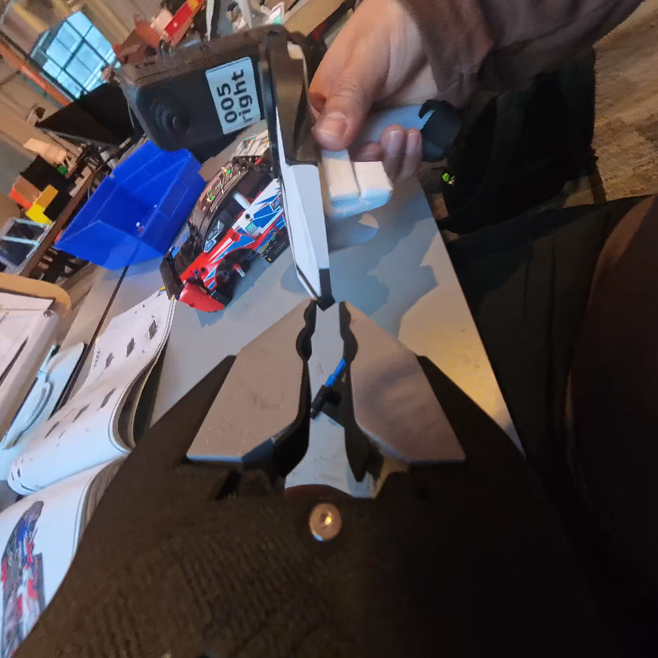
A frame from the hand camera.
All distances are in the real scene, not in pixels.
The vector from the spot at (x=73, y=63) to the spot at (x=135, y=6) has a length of 139.6cm.
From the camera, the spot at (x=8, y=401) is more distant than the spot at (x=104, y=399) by 6.1cm.
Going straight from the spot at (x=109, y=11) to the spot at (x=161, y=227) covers 729.8cm.
